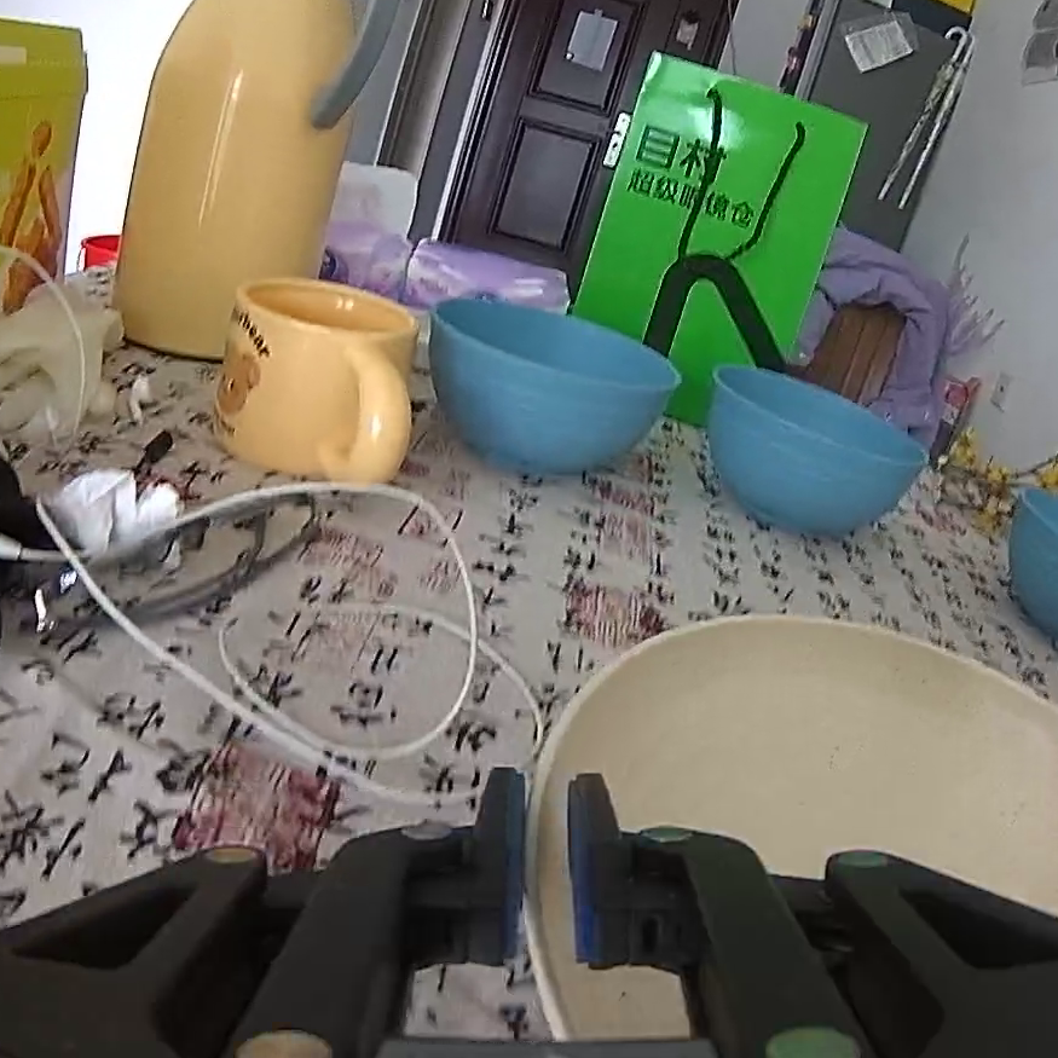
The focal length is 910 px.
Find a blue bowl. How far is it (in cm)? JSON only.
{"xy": [807, 460], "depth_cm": 48.4}
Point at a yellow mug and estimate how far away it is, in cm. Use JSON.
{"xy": [310, 394], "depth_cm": 38.4}
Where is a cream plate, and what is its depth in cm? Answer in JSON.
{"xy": [801, 738], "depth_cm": 21.8}
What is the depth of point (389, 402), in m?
0.37
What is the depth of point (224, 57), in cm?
43.4
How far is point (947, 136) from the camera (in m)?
2.64
